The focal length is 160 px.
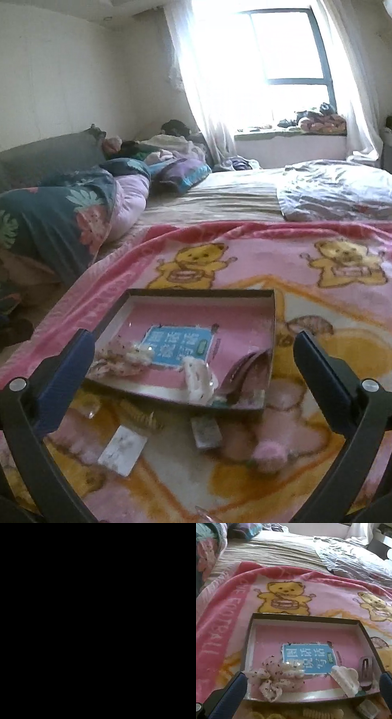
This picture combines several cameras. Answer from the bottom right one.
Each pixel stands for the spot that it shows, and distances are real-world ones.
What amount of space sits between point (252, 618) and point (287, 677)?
17.5 centimetres

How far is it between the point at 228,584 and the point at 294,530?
236.2cm

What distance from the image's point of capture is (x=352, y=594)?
0.632 m

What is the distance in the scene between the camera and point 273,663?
30.6cm

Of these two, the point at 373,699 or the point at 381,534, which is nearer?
the point at 373,699

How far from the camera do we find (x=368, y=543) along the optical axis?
7.529ft

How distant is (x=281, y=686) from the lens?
0.897ft

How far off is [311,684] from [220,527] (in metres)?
0.597

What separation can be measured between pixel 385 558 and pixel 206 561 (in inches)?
98.47

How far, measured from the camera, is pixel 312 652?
14.54 inches

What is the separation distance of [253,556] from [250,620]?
0.581 m

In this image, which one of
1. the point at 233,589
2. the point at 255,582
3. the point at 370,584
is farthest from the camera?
the point at 370,584

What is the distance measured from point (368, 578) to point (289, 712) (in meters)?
0.796

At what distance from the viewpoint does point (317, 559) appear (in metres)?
0.939

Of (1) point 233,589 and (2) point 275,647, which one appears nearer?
(2) point 275,647

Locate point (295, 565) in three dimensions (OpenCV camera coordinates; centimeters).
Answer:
(0.4, -28.4, 80.5)

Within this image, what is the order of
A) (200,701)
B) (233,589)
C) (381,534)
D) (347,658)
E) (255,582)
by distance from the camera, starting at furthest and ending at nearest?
(381,534), (255,582), (233,589), (347,658), (200,701)

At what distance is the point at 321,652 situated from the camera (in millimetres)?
374

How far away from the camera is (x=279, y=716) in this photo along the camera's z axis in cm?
23.8

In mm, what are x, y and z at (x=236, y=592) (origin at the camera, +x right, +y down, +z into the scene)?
(-194, -96, 520)

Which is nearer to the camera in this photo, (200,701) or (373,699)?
(200,701)

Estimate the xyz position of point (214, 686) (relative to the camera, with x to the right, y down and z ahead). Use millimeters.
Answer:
(-160, 124, 274)

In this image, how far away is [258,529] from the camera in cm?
124.5
